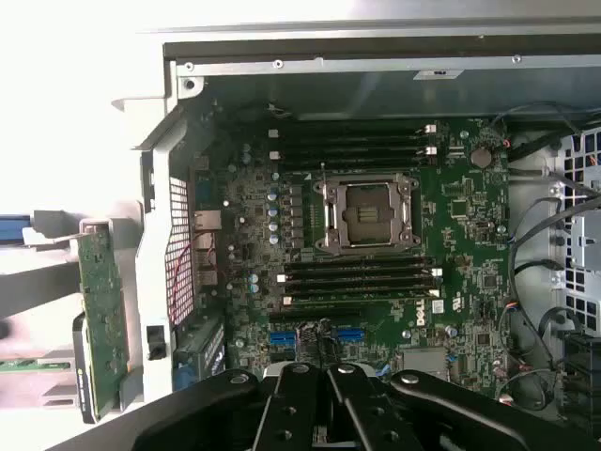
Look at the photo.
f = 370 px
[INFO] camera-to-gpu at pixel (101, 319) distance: 12.2in
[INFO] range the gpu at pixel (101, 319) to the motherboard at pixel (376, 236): 10.1in
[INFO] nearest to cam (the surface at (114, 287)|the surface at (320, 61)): the surface at (320, 61)
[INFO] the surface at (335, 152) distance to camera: 14.0in
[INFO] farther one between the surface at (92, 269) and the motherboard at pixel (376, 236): the motherboard at pixel (376, 236)
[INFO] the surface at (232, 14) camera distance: 14.3in
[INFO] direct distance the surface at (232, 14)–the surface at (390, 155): 8.2in
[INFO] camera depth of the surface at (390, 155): 14.1in
